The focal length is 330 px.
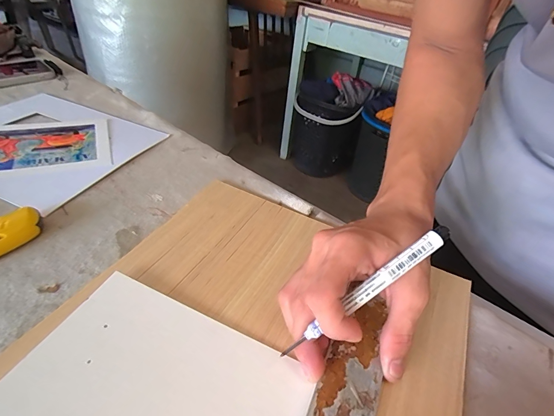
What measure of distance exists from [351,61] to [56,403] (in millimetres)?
2341

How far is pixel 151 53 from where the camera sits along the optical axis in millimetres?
1246

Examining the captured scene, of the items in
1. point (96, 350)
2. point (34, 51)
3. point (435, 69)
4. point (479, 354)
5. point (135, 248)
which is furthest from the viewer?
point (34, 51)

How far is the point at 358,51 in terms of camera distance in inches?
56.02

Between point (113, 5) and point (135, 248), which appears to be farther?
point (113, 5)

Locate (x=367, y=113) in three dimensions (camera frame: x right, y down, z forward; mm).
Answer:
(421, -438, 1521)

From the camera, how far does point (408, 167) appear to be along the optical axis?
268mm

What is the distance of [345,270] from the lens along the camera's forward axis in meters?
0.194

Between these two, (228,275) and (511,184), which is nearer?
(228,275)

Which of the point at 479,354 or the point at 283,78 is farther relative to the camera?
the point at 283,78

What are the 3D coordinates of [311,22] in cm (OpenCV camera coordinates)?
(15.5, -83.3, 148.1)

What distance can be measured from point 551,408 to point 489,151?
0.254 m

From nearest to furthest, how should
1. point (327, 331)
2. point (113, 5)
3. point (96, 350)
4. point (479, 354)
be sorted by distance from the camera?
1. point (327, 331)
2. point (96, 350)
3. point (479, 354)
4. point (113, 5)

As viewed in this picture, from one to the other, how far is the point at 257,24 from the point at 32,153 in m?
1.766

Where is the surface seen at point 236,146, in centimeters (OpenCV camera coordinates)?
(-24.1, -36.8, 195.9)

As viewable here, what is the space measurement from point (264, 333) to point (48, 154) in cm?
32.3

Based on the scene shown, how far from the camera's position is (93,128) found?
0.427 meters

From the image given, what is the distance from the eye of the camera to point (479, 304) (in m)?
0.270

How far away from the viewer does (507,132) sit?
1.150ft

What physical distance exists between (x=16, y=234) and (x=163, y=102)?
49.71 inches

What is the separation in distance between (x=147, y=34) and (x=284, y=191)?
1.136 meters

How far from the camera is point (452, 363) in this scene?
0.748ft

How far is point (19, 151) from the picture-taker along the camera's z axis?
1.219 feet
